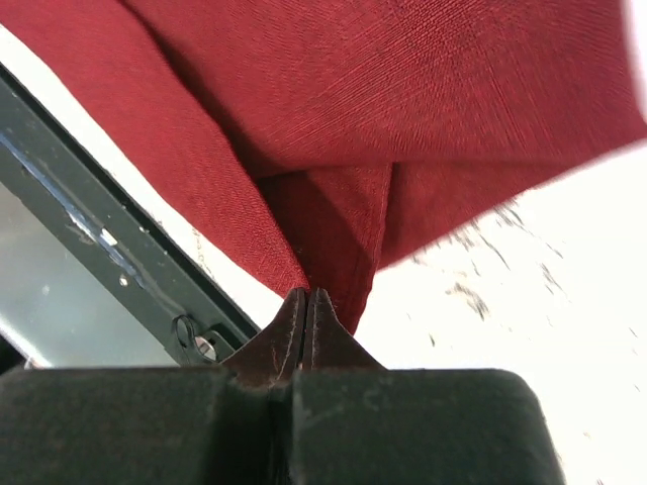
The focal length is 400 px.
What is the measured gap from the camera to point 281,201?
20.1 cm

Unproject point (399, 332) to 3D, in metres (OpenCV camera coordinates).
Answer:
(0.044, 0.053, 0.238)

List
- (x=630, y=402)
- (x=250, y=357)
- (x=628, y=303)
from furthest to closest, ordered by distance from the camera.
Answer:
(x=630, y=402), (x=628, y=303), (x=250, y=357)

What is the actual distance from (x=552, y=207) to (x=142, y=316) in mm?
365

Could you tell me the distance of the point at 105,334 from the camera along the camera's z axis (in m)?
0.462

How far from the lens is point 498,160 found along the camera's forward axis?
14.4 centimetres

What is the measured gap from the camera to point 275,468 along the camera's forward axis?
0.213 ft

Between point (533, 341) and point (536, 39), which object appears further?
point (533, 341)

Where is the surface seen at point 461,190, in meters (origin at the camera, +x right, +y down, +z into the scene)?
(0.057, -0.023, 0.167)

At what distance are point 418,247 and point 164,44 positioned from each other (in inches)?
6.21

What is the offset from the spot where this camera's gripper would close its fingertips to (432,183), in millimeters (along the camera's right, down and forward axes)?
(52, -46, 22)

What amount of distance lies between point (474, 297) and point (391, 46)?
0.125 metres

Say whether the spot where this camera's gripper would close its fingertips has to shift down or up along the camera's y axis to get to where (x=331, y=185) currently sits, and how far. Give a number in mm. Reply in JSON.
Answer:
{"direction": "up", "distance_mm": 48}

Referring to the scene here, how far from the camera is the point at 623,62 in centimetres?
11.8

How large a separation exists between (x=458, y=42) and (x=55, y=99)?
0.278 meters

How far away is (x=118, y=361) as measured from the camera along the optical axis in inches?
19.14

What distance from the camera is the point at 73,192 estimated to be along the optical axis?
0.333 metres

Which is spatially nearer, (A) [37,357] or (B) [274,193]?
(B) [274,193]

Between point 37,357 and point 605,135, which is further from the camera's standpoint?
point 37,357

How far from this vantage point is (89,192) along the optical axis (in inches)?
12.67

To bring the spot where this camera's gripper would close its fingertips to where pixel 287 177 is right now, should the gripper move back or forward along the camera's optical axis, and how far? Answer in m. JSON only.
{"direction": "forward", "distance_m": 0.051}

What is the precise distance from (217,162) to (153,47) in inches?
2.53

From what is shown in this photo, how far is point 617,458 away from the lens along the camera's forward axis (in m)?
0.211

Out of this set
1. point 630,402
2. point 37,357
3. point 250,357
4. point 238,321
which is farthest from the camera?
point 37,357

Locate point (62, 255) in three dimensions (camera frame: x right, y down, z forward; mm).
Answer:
(-271, 11, 402)

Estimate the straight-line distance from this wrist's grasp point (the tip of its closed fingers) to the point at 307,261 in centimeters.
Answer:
4.4
